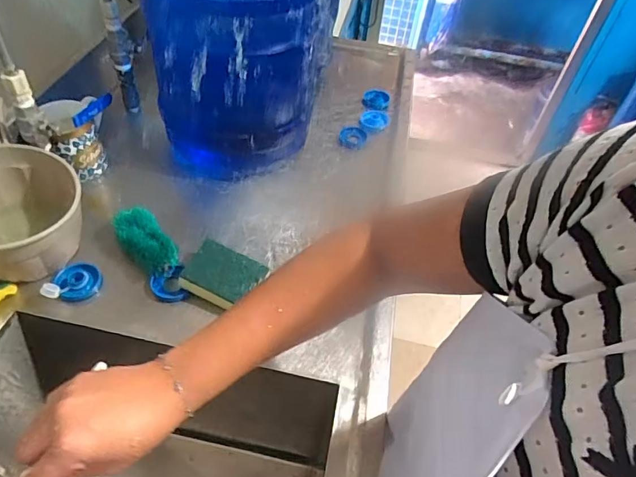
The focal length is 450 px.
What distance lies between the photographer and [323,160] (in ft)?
2.708

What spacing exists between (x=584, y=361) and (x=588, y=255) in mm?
54

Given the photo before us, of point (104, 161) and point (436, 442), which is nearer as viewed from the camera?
point (436, 442)

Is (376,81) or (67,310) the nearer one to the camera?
(67,310)

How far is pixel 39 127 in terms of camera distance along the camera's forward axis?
0.596 metres

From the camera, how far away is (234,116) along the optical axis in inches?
26.44

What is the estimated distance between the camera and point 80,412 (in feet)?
1.046

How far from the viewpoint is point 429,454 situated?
1.005ft

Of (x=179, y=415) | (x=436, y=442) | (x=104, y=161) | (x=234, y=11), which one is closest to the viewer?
(x=436, y=442)

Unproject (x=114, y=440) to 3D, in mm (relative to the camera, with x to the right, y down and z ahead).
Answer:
(-144, 143, 319)

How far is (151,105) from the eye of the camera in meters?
0.849

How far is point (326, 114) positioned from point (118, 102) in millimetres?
397

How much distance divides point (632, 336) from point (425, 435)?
16.5 centimetres

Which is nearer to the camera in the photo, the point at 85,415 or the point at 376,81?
the point at 85,415

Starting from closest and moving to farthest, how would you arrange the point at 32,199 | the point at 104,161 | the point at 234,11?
the point at 234,11
the point at 32,199
the point at 104,161

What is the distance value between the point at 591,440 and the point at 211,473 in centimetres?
72.8

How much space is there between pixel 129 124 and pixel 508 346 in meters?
0.808

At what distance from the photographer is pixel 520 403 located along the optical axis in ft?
0.771

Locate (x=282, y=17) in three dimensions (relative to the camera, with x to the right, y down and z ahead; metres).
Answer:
(-0.047, -0.292, 0.598)

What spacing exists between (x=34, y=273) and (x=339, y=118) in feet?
2.018

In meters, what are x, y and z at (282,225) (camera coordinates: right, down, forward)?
(-0.057, -0.022, 0.726)

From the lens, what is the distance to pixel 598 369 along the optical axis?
215 mm

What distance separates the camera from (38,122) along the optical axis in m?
0.593
